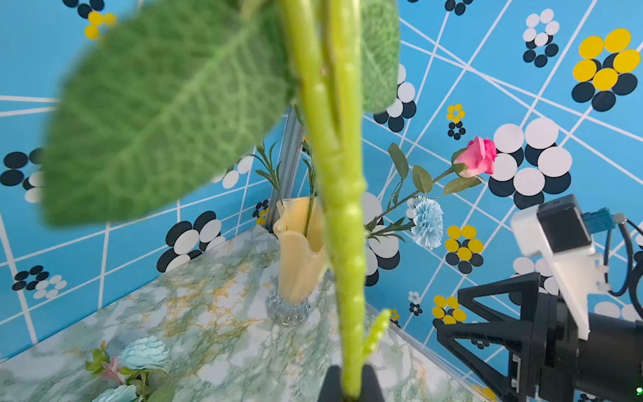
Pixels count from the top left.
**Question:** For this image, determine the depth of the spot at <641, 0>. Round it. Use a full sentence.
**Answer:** The picture puts the spot at <641, 0> at a depth of 39cm.

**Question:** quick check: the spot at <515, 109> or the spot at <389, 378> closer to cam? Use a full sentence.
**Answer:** Between the spot at <515, 109> and the spot at <389, 378>, the one closer to the camera is the spot at <515, 109>.

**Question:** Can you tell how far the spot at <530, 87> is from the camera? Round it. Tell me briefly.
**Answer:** The depth of the spot at <530, 87> is 49cm.

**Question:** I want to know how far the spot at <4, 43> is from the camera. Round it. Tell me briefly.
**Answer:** The spot at <4, 43> appears at a camera distance of 33cm.

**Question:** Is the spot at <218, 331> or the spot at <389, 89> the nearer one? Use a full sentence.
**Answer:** Weighing the spot at <218, 331> against the spot at <389, 89> for camera distance, the nearer is the spot at <389, 89>.

